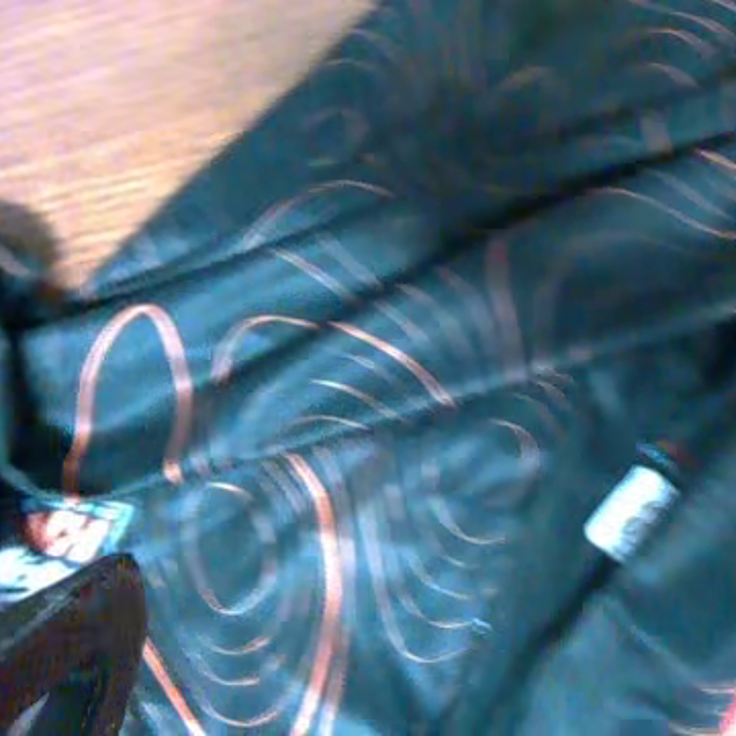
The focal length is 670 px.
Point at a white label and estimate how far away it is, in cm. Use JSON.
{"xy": [620, 524], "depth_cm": 26.1}
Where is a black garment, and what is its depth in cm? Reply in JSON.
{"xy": [550, 246], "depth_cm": 27.0}
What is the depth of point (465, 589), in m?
0.263
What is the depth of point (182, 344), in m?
0.267
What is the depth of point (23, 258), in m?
0.277
